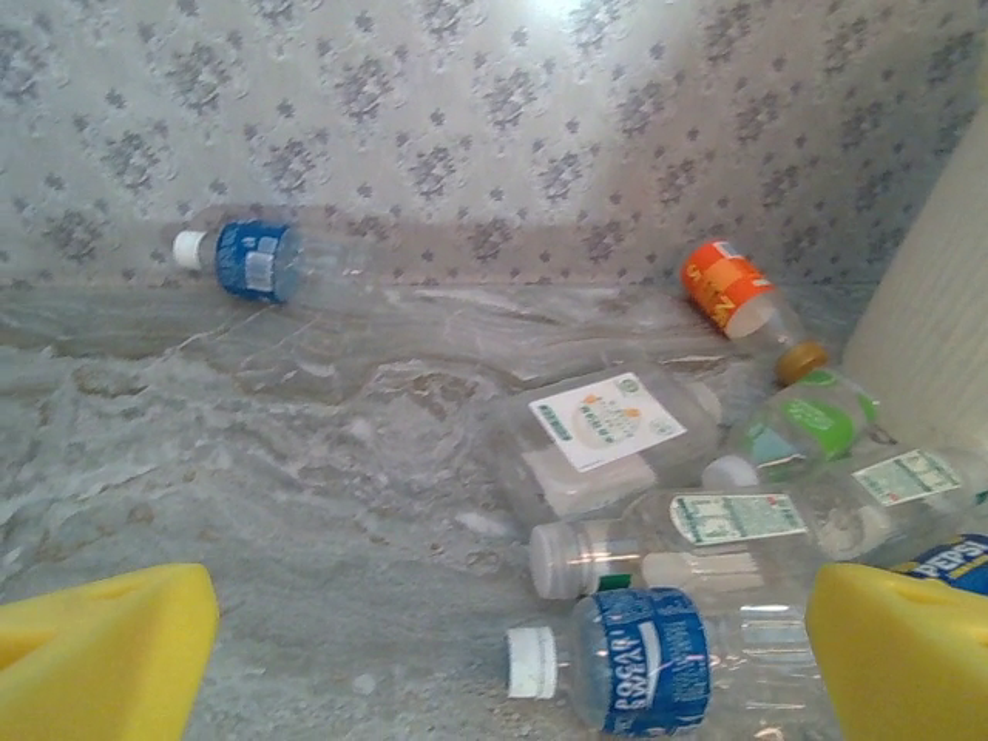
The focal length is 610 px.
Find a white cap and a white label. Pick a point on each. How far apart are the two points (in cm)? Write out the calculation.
White cap: at (533, 670), depth ≈ 27.3 cm
White label: at (602, 423), depth ≈ 38.7 cm
Offset across the image ≈ 11.4 cm
Depth offset = 38.7 - 27.3 = 11.4 cm
Straight-line distance = √(offset across the image² + depth offset²) = √(11.4² + 11.4²) = 16.1 cm
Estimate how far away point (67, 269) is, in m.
0.504
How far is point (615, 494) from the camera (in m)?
0.344
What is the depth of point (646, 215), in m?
0.591
